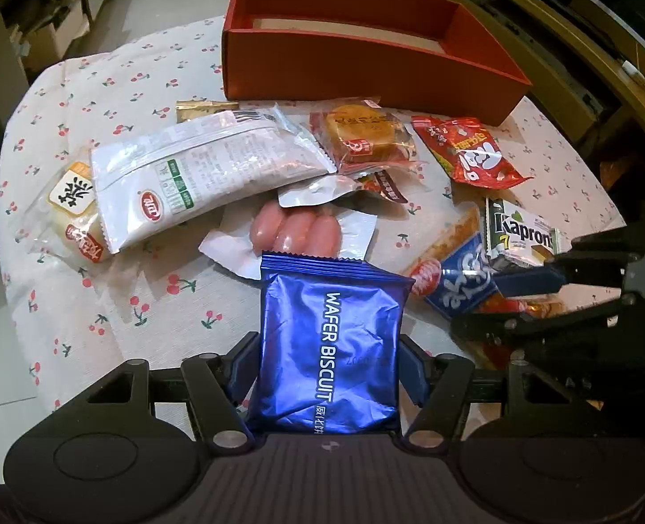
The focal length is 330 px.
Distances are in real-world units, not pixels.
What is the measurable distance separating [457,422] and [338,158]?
0.18 meters

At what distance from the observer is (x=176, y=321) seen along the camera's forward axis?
0.560 feet

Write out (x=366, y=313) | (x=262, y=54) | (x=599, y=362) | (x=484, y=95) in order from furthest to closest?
(x=484, y=95) > (x=262, y=54) > (x=366, y=313) > (x=599, y=362)

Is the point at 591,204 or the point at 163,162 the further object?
the point at 591,204

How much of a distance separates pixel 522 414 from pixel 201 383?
0.272 feet

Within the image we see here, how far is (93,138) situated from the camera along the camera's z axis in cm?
21.1

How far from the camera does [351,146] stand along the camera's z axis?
20.9 centimetres

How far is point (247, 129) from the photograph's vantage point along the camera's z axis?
0.18 m

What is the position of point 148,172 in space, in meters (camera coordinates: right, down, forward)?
(-0.093, -0.048, 0.156)

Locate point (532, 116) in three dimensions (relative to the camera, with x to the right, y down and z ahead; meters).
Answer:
(0.275, -0.193, 0.342)

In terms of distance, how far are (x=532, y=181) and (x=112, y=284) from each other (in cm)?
36.9

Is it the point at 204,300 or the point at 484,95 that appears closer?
the point at 204,300

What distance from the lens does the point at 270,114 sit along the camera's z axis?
0.669ft

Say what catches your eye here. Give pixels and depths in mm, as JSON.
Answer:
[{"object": "sausage pack", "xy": [295, 232], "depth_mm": 189}, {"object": "red chip bag", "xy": [468, 152], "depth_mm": 252}, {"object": "cherry-print cloth", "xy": [122, 294], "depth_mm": 169}, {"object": "white pouch", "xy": [198, 170], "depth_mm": 165}, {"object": "small yellow cake pack", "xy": [73, 205], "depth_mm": 142}, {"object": "Kapron pack", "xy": [522, 232], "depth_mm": 225}]

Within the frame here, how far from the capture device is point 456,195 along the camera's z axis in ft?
0.81

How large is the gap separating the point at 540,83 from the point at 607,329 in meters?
0.48

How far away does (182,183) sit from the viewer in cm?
16.0

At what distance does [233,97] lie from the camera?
0.800 feet
